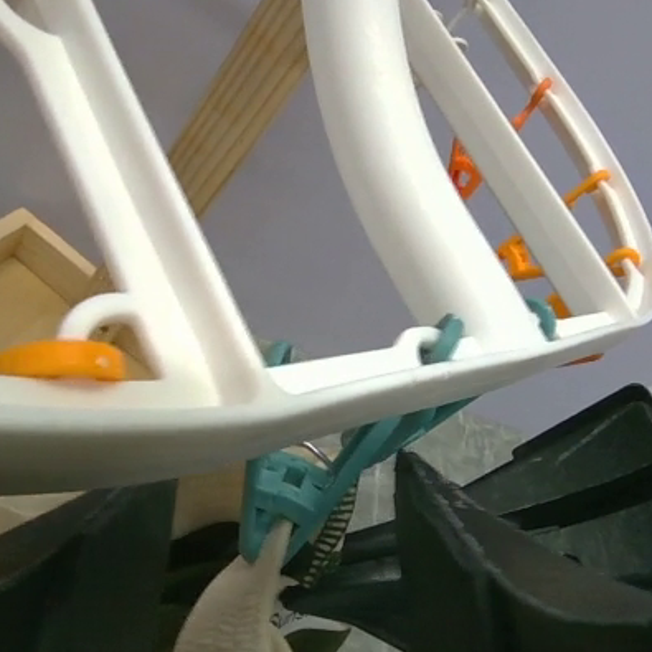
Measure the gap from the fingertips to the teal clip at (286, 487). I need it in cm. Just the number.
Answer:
0.6
